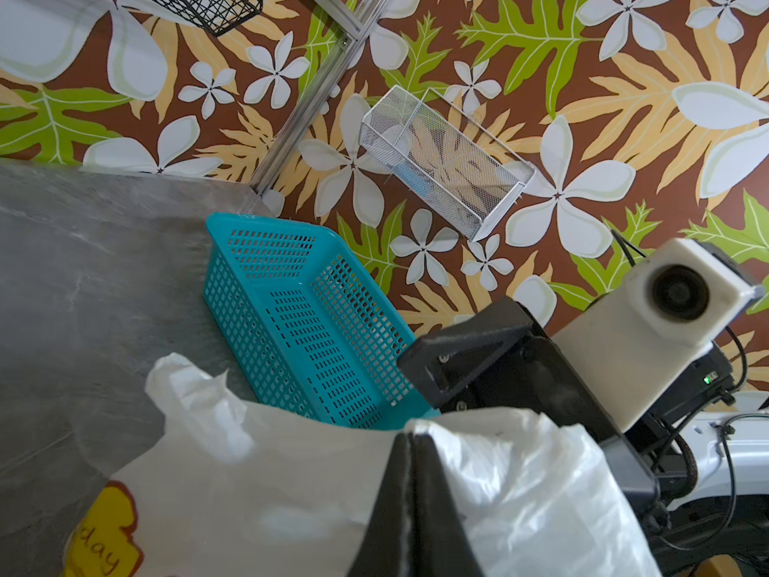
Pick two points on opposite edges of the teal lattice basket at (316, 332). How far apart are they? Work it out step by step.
Real size: about 24.5 cm
Opposite edges: (238, 360), (377, 286)
Apparent size = sqrt((377 - 238)^2 + (360 - 286)^2) = 157 px
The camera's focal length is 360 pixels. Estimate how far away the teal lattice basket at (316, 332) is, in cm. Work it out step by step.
Distance from the camera = focal length * real size / apparent size = 360 * 24.5 / 157 = 56.2 cm
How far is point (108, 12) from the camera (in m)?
0.43
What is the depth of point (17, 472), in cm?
26.0
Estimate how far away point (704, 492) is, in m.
0.28
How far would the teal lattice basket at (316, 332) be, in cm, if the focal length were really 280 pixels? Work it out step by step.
Distance from the camera = focal length * real size / apparent size = 280 * 24.5 / 157 = 43.7 cm
